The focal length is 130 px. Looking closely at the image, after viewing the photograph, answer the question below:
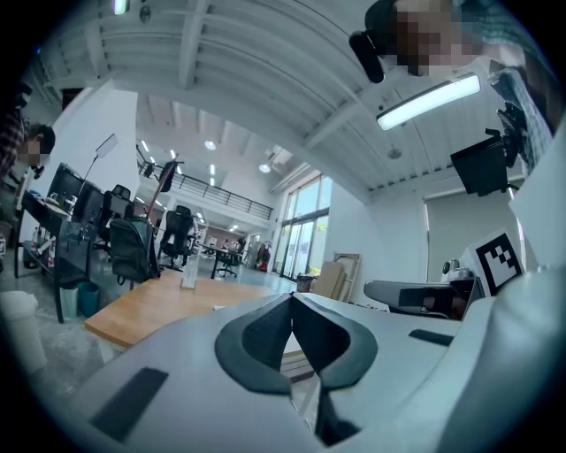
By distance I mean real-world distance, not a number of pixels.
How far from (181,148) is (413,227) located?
7988 mm

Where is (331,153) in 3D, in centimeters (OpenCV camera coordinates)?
(70.6, -128.4, 205.2)

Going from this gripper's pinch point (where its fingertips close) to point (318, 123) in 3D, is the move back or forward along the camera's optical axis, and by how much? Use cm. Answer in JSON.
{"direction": "forward", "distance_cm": 147.0}

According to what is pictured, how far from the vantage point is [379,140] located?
1.539 m

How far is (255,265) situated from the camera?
574.6 centimetres

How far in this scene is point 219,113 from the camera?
1297mm

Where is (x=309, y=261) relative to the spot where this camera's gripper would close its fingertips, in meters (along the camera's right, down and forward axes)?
(0.640, 1.045, 4.259)

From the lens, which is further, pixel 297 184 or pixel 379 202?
pixel 297 184

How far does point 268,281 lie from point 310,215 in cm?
276.7

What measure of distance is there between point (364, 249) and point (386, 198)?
123.6cm

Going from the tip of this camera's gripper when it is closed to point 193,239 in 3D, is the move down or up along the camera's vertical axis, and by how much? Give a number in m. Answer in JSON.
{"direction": "down", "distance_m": 0.139}

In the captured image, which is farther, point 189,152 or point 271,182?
point 271,182

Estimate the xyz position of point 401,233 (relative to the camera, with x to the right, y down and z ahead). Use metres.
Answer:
(2.112, 0.084, 2.111)

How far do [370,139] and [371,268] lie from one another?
7.597ft

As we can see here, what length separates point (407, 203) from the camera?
2.114m

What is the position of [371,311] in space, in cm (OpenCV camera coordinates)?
(4.9, 4.9, 6.4)

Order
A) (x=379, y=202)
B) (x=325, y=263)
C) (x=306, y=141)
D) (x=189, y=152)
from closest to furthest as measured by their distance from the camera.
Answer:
(x=306, y=141)
(x=379, y=202)
(x=325, y=263)
(x=189, y=152)

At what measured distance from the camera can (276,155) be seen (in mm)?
5135

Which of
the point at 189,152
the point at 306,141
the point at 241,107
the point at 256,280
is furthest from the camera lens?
the point at 189,152

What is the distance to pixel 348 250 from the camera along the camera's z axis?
117.79 inches

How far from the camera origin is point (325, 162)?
202.9cm

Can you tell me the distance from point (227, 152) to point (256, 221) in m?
3.580

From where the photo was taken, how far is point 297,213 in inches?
227.53

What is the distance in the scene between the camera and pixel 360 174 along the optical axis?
240.2 centimetres

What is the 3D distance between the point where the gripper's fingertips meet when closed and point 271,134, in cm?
206.1

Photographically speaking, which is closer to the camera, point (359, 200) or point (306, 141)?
point (306, 141)

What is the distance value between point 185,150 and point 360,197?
6.760 meters
